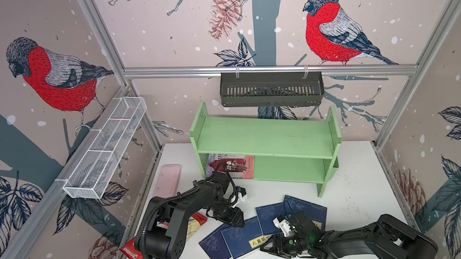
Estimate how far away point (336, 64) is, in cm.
95.1
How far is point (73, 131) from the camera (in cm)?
73.0
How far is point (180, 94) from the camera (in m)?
1.052
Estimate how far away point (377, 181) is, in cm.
108.2
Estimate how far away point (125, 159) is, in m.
1.002
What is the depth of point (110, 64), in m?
0.894
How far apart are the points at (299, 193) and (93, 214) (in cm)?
79.1
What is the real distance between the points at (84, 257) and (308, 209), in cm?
82.8
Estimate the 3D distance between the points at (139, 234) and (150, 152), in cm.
82.5
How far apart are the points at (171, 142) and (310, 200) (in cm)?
78.7
